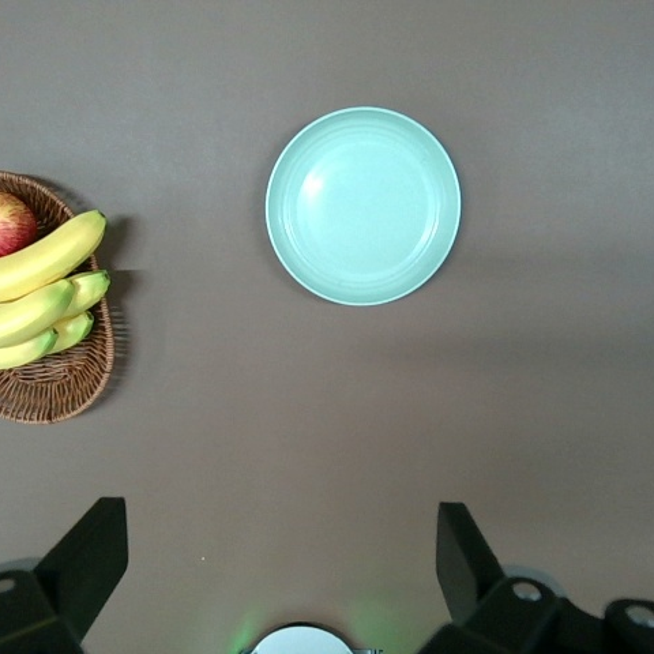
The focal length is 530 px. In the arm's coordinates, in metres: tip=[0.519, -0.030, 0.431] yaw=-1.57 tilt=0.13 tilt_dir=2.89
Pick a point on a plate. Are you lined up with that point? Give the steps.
Plate: pixel (364, 187)
Where the gripper would land: (319, 306)
Offset right in the picture ~ 0.050 m
Offset up in the picture ~ 0.127 m
Picture right, in the arm's axes = (cos(yaw), sin(yaw)) = (cos(-1.57), sin(-1.57)) = (0.001, -1.000)
Picture up, in the arm's axes = (-sin(yaw), cos(yaw)) = (1.000, 0.001)
Move = offset right * picture right + offset up * picture up = 0.050 * (0.001, -1.000) + 0.127 * (1.000, 0.001) = (0.127, -0.050) m
Goal = tip + move = (0.519, -0.030) + (0.127, -0.050) = (0.646, -0.080) m
Distance to move = sqrt(0.127**2 + (-0.050)**2) = 0.136 m
Lined up (within 0.02 m)? 0.136 >= 0.02, so no
